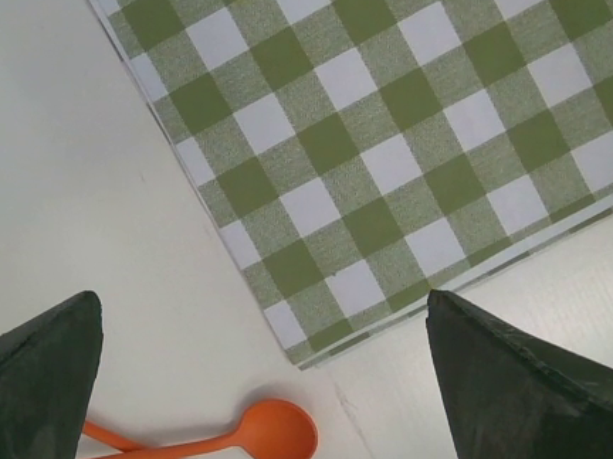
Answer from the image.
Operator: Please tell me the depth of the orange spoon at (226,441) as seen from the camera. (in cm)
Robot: 30 cm.
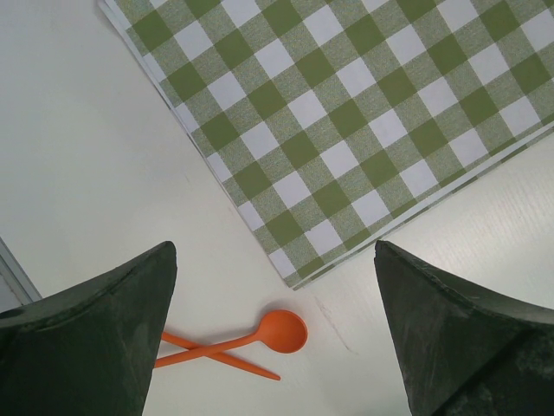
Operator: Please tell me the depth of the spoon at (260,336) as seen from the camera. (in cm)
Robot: 30 cm.
